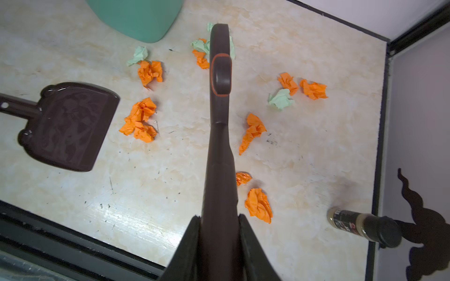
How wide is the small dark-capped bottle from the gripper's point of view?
1.5 in.

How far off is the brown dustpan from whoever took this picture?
12.7 in.

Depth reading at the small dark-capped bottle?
9.7 in.

